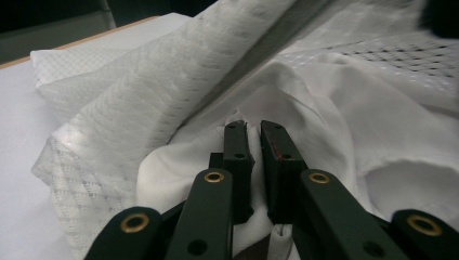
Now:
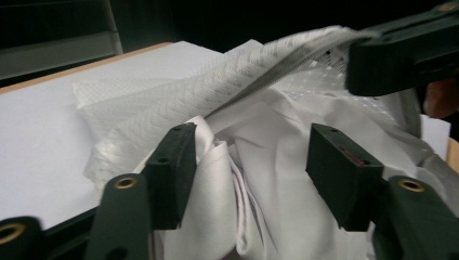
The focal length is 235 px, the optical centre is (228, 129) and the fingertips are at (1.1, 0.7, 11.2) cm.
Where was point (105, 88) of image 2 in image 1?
[73, 60]
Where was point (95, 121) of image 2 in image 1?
[58, 103]
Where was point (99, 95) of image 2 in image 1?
[64, 70]
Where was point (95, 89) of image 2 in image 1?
[60, 61]
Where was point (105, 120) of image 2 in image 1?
[70, 101]
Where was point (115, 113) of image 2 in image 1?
[82, 91]
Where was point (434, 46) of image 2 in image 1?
out of view
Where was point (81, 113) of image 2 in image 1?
[42, 92]
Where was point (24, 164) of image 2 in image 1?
out of view
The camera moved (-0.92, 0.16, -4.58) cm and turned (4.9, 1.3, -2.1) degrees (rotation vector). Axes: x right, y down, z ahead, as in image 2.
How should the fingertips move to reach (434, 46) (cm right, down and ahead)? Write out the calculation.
Match in image 1: out of view, so can't triangulate
Depth ≈ 12.0 cm
Right of the camera = (x - centre x) · depth / focal length = (434 - 228) · 12.0 / 235 = 10.5 cm
Down from the camera = (y - centre y) · depth / focal length = (46 - 129) · 12.0 / 235 = -4.2 cm
Offset = (right, down, depth) - fingertips = (10.5, -4.2, 12.0) - (1.1, 0.7, 11.2) = (9.4, -4.9, 0.8) cm
Would the fingertips close on that exact spot? no
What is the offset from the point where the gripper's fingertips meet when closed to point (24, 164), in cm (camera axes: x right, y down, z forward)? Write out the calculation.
Match in image 1: out of view, so can't triangulate
Depth ≈ 22.7 cm
Right of the camera ≈ -19.9 cm
Down from the camera ≈ 3.4 cm
Offset = (right, down, depth) - fingertips = (-19.9, 3.4, 22.7) - (1.1, 0.7, 11.2) = (-21.0, 2.7, 11.5) cm
Would the fingertips close on that exact spot? no
